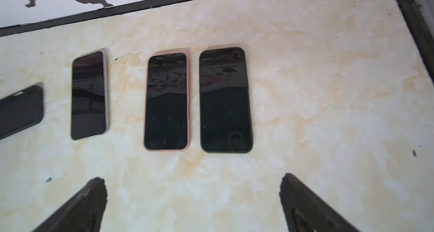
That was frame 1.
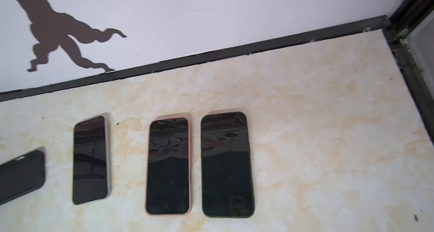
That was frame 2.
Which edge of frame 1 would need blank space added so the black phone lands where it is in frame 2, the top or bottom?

Top.

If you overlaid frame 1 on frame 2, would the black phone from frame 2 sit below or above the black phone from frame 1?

Below.

